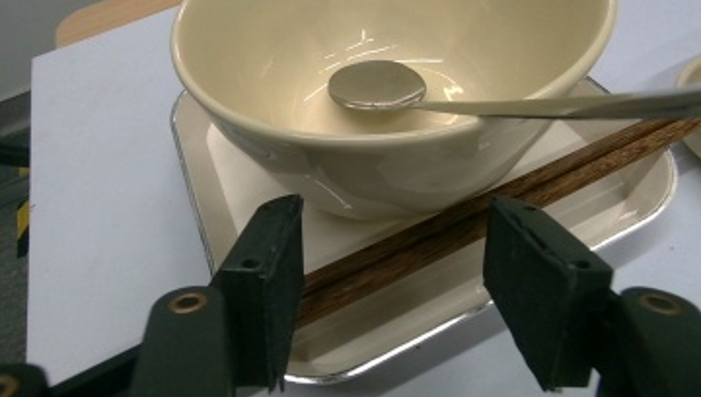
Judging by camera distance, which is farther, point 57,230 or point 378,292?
point 57,230

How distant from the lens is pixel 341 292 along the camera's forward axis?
0.337 ft

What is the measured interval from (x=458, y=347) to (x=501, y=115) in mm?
76

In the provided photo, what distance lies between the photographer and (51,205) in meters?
0.184

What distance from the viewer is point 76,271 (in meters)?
0.161

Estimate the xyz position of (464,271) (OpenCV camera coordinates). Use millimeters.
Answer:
(37, 24, 137)

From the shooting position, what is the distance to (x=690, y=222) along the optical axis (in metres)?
0.138

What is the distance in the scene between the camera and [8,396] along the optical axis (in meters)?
0.049

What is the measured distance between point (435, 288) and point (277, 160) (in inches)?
2.63

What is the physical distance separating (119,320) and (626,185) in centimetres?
18.3

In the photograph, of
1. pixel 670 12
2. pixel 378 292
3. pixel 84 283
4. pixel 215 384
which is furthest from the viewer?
pixel 670 12

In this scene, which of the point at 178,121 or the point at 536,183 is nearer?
the point at 536,183

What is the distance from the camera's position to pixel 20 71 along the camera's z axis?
1140mm

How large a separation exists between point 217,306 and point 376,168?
4.6cm

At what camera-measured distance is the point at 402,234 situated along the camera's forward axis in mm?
115

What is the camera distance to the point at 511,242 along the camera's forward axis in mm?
82

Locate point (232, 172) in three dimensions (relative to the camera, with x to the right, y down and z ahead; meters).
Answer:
(-0.049, -0.011, 0.176)

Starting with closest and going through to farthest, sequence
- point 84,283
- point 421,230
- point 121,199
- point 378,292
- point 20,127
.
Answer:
1. point 421,230
2. point 378,292
3. point 84,283
4. point 121,199
5. point 20,127

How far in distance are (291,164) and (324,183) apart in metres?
0.010

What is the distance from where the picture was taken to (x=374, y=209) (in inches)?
4.69

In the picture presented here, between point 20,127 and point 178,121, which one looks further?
point 20,127

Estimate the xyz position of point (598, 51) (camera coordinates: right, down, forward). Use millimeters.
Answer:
(55, -32, 93)

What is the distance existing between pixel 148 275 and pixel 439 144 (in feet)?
0.401
